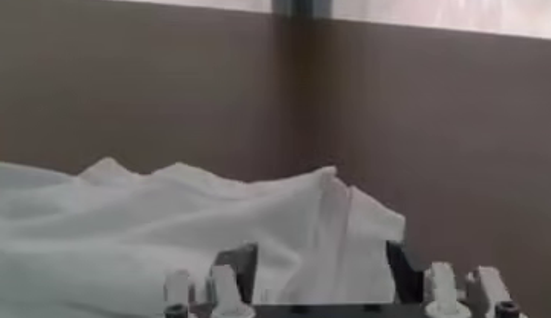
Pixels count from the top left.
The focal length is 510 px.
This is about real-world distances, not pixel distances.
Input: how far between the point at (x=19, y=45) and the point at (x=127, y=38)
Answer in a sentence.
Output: The straight-line distance between the point at (x=19, y=45) and the point at (x=127, y=38) is 117 millimeters.
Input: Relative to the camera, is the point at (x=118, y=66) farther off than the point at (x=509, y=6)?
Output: no
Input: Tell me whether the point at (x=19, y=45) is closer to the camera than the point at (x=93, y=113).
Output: no
